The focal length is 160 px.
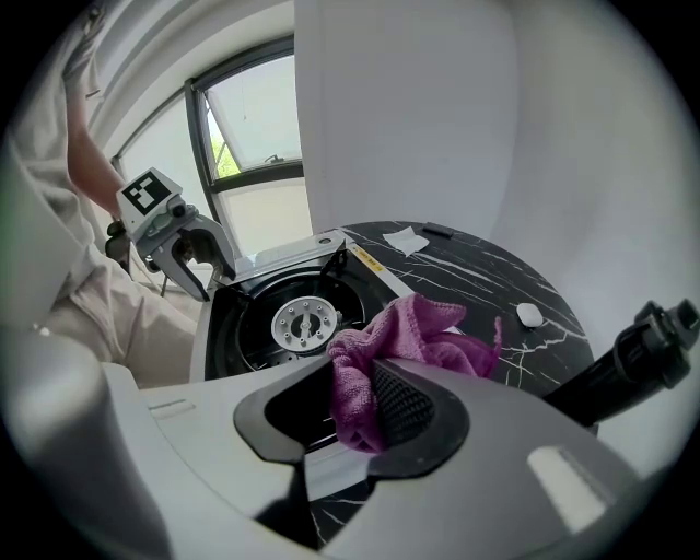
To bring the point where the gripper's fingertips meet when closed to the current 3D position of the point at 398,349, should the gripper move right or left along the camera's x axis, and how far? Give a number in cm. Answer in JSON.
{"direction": "right", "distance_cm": 3.8}

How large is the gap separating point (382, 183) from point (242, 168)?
1.41 m

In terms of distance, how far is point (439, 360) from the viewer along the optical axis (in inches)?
3.33

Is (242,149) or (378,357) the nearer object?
(378,357)

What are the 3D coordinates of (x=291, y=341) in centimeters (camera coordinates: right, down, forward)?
(-6.1, 6.8, 15.7)

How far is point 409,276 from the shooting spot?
34.9cm

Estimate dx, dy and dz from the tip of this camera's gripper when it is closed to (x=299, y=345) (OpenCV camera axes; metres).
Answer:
(-0.045, 0.017, 0.049)

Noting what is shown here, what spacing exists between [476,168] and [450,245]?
1.641ft

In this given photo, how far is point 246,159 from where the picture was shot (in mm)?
1195

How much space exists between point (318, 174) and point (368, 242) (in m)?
0.58

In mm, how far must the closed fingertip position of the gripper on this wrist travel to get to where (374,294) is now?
101

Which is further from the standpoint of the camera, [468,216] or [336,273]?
[468,216]

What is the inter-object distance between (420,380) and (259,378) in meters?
0.07

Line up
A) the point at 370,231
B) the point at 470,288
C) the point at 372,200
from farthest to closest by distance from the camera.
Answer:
the point at 372,200 > the point at 370,231 > the point at 470,288

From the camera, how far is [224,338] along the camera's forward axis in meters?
0.15

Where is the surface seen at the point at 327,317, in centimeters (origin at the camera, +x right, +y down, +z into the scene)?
(-2.5, 4.6, 17.7)

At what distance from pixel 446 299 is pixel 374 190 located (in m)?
0.73

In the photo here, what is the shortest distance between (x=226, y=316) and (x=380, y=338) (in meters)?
0.19

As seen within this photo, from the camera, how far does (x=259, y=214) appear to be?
1.30 meters

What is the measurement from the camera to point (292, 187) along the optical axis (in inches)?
44.24

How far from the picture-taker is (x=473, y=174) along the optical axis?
58.6 cm

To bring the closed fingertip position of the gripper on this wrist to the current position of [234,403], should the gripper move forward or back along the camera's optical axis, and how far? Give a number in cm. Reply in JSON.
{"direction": "back", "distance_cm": 6.6}

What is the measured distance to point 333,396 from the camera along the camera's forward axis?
0.297 feet

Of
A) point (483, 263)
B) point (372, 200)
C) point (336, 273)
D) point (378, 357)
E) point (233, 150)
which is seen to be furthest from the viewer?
point (233, 150)

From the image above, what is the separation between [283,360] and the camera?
0.15 meters

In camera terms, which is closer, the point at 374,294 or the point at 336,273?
the point at 374,294

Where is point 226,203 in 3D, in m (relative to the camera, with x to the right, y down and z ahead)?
(-1.139, -0.664, 1.238)
